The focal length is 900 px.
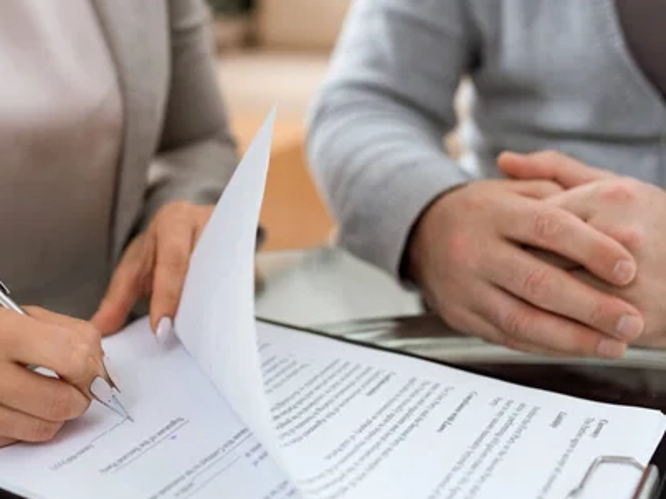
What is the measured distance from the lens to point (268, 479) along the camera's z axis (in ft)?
1.44

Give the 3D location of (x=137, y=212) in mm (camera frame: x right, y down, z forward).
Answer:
(-189, -36, 866)

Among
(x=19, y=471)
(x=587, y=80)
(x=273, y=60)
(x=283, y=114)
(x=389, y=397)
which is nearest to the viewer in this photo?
(x=19, y=471)

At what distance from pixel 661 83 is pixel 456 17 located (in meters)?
0.22

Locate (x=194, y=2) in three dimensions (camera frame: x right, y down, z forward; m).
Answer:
(-0.15, -0.26, 0.95)

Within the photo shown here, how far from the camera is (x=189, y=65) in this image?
3.13 ft

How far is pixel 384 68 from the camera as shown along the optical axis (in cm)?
97

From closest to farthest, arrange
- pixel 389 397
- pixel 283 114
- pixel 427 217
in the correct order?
pixel 389 397 < pixel 427 217 < pixel 283 114

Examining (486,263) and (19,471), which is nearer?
(19,471)

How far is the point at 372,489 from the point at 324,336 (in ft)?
0.73

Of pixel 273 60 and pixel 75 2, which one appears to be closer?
pixel 75 2

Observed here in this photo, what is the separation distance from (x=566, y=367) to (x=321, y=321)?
204 mm

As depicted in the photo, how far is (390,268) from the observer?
793mm

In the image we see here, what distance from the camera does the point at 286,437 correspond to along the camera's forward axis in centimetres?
47

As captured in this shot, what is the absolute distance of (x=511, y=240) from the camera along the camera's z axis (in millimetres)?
688

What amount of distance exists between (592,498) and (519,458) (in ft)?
0.15

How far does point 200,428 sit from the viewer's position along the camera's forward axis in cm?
49

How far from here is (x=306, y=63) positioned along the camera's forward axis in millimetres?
3900

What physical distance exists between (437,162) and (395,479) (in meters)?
0.42

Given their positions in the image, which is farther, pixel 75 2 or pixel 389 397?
pixel 75 2

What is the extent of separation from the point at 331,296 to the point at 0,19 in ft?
1.24

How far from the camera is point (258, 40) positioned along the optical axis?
4402 mm

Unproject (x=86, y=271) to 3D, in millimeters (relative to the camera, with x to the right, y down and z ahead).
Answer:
(-245, 22, 886)
